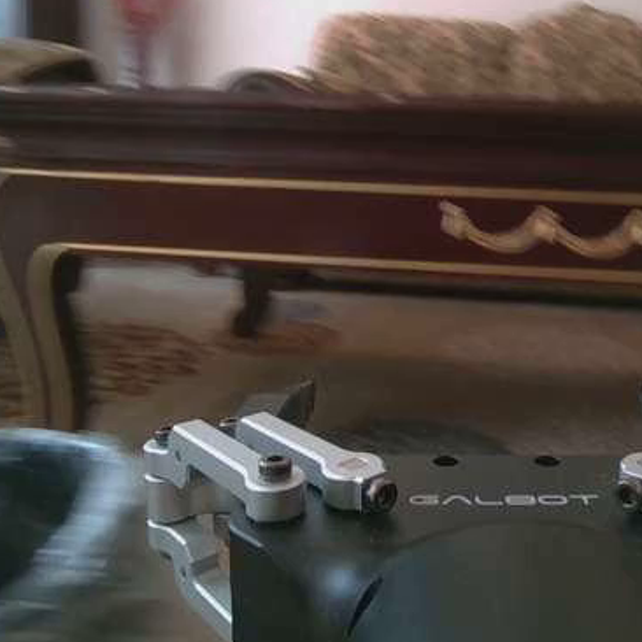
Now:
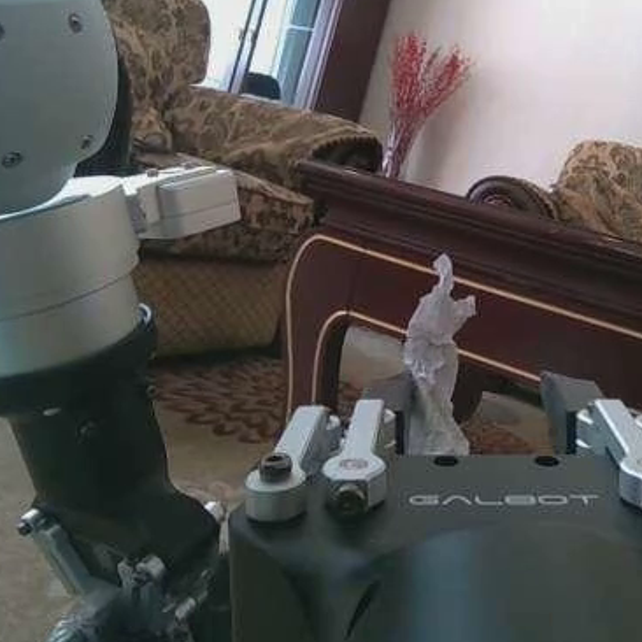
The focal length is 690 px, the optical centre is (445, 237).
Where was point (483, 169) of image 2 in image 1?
[232, 68]
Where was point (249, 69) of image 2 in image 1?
out of view
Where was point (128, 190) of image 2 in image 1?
out of view
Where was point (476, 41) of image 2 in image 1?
out of view
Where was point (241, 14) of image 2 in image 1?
out of view
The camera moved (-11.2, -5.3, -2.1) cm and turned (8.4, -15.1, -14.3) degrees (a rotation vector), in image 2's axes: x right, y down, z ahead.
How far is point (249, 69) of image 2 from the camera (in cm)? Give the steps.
Same point in image 1: out of view, so can't triangulate
Depth ≈ 328.6 cm
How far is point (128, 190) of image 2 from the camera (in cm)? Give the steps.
Same point in image 1: out of view, so can't triangulate
Depth ≈ 27.4 cm
